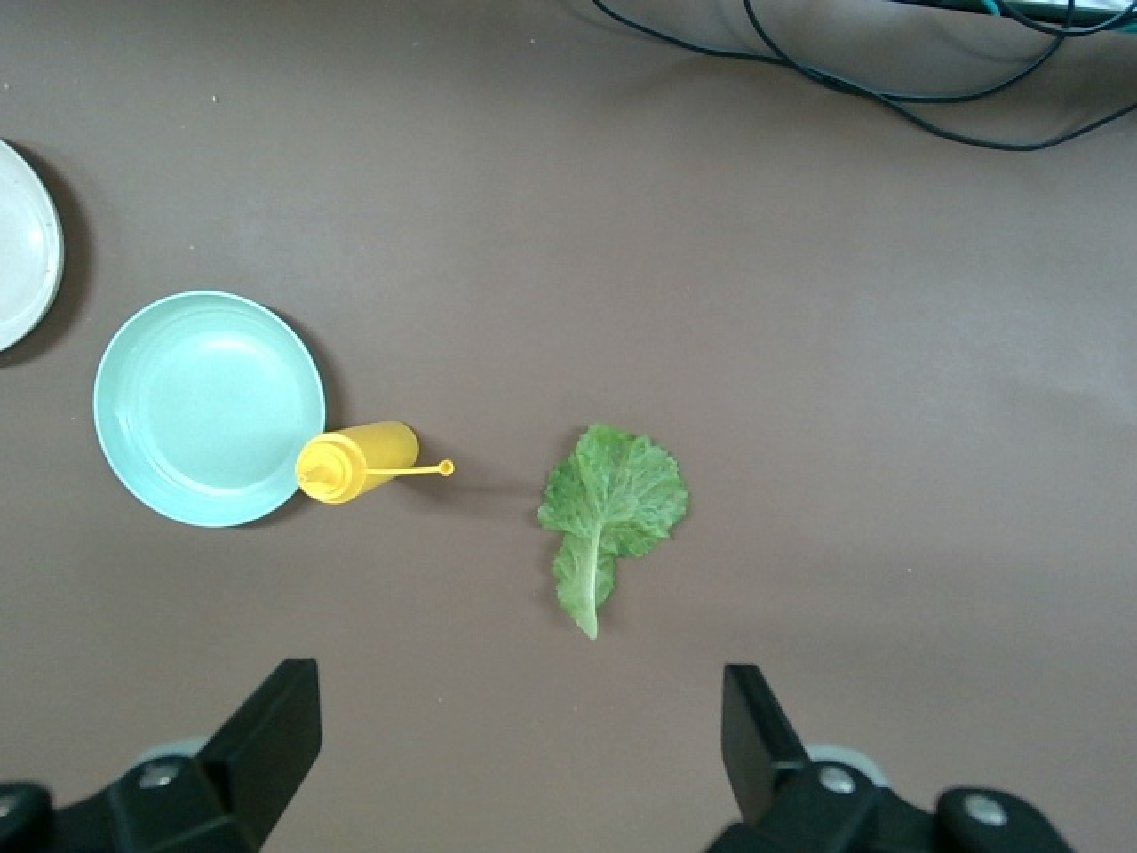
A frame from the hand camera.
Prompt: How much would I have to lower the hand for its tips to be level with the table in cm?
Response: The tips are 43.1cm up.

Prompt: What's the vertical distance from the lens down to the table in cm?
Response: The camera is at 58.9cm.

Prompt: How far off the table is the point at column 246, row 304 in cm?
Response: It's 2.8cm up.

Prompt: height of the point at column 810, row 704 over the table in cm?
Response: Its height is 0.0cm.

